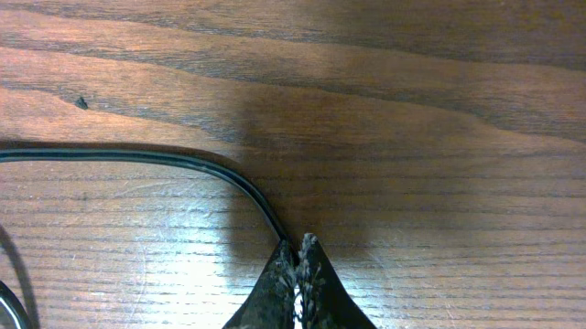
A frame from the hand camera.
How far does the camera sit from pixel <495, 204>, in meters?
approximately 0.096 meters
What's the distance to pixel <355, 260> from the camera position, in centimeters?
approximately 10.1 centimeters
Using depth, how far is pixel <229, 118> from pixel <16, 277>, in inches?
approximately 3.9 inches
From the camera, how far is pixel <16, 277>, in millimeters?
approximately 108 millimeters
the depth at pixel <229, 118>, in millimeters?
approximately 97 millimeters
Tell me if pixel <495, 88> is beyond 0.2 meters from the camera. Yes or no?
no
